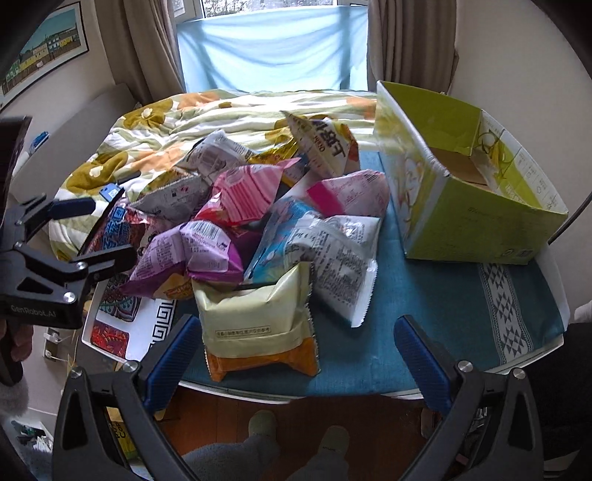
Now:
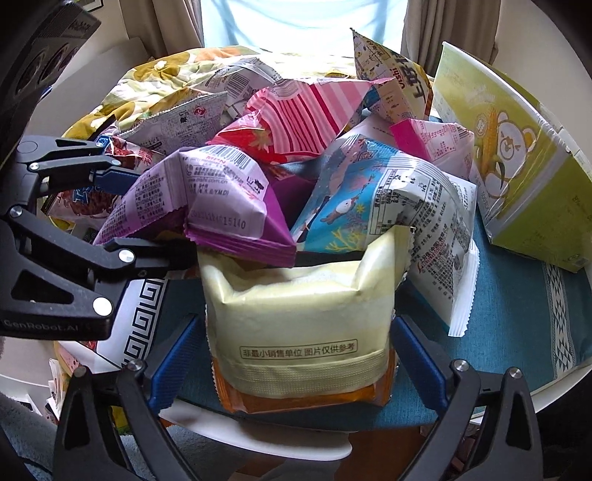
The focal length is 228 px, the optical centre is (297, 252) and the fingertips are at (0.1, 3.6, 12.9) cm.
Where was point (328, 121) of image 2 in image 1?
[262, 197]
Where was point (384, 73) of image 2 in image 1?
[307, 143]
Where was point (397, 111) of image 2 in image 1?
[322, 169]
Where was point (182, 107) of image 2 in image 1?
[172, 185]
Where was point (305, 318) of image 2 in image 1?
[244, 315]
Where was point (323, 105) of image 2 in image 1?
[257, 187]
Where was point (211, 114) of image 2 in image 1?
[192, 191]
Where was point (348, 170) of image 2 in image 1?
[278, 228]
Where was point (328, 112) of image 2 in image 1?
[260, 191]
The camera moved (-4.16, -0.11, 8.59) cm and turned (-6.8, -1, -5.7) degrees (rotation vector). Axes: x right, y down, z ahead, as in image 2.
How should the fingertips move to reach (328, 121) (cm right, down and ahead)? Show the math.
In image 1: (262, 197)
Lens distortion: too large to triangulate
Estimated depth ≈ 11.8 cm
Right of the camera ≈ 1.9 cm
Down from the camera ≈ -7.7 cm
From the fingertips = (right, down, depth) − fingertips = (1.9, -7.7, 11.8) − (0.1, 3.6, 12.9) = (1.8, -11.3, -1.1) cm
Between the fingers? no
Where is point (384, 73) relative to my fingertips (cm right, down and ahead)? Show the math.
In image 1: (307, 143)
Lens distortion: too large to triangulate
Estimated depth ≈ 13.3 cm
Right of the camera ≈ 7.2 cm
Down from the camera ≈ -14.7 cm
From the fingertips = (right, down, depth) − fingertips = (7.2, -14.7, 13.3) − (0.1, 3.6, 12.9) = (7.1, -18.3, 0.4) cm
Between the fingers? no
